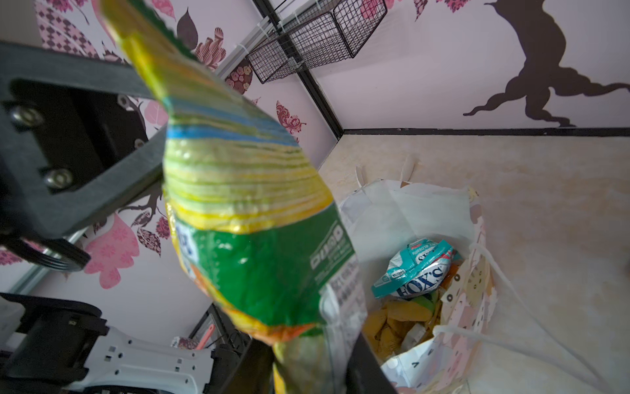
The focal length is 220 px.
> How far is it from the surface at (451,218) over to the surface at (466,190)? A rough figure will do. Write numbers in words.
Eighty-one millimetres.
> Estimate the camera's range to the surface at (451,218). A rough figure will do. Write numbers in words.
Two hundred eighty-seven millimetres.
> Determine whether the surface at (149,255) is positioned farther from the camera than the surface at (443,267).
Yes.
